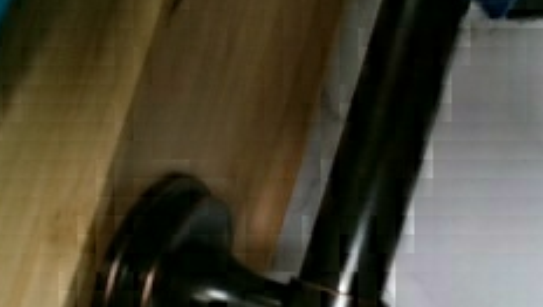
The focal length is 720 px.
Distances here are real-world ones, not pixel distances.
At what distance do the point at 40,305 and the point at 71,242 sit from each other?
1.3 centimetres

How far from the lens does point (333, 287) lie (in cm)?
15.3

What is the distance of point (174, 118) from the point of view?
165 mm

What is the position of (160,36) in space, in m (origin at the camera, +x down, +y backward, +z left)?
(-0.023, -0.149, 0.022)

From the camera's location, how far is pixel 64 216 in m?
0.14

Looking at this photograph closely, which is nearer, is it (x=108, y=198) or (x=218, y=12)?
(x=108, y=198)

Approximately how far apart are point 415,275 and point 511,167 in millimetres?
51

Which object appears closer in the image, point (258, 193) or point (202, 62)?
point (202, 62)

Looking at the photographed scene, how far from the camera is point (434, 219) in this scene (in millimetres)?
250

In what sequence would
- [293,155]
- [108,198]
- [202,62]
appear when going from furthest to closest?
1. [293,155]
2. [202,62]
3. [108,198]

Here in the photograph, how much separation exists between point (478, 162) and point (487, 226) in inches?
0.89

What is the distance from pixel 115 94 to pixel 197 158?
0.04 metres

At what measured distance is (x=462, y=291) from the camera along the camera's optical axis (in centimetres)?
24.3

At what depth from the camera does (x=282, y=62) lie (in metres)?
0.22

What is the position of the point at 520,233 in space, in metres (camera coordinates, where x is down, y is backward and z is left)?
(0.027, -0.240, -0.086)

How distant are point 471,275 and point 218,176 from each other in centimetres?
10.2

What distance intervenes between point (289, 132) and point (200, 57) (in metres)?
0.08

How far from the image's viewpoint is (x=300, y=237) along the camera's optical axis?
25.9cm

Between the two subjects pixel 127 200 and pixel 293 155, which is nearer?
pixel 127 200

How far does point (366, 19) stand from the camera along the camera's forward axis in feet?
0.88

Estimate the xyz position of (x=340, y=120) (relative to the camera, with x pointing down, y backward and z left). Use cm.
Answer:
(-1.2, -26.4, -2.5)

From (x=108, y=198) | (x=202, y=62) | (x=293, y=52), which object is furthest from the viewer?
(x=293, y=52)

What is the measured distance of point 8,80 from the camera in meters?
0.15
